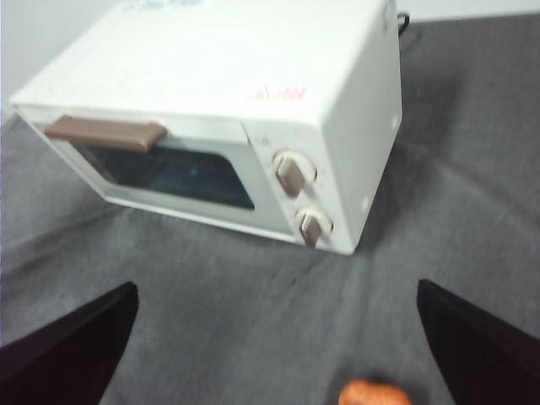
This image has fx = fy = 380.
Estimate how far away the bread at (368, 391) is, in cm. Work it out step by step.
Actual span ≈ 5.0 cm
Endpoints: (340, 391), (405, 391)
Span in pixels = 405 - 340 = 65 px
Distance = focal length × actual span / span in pixels = 380 × 5.0 / 65 = 29.2 cm
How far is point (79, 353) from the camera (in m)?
0.092
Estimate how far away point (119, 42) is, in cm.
41.5
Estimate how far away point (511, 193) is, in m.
0.396
